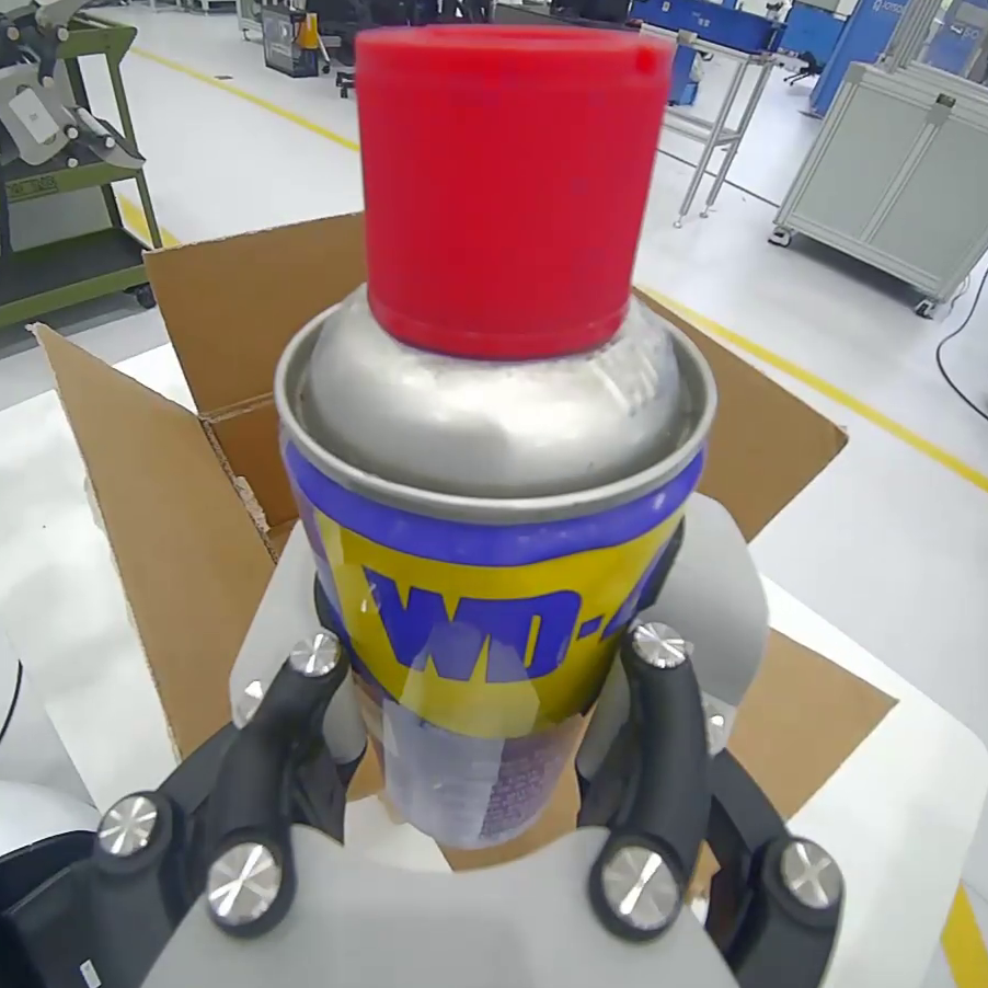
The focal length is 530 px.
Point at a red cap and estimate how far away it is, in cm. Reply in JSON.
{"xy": [505, 146], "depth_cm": 5.0}
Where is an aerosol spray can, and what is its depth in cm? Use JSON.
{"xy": [495, 426], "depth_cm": 6.2}
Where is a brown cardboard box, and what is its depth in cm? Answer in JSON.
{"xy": [193, 491], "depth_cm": 30.5}
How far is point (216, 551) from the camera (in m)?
0.278
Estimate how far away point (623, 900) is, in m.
0.054
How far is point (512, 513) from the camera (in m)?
0.061
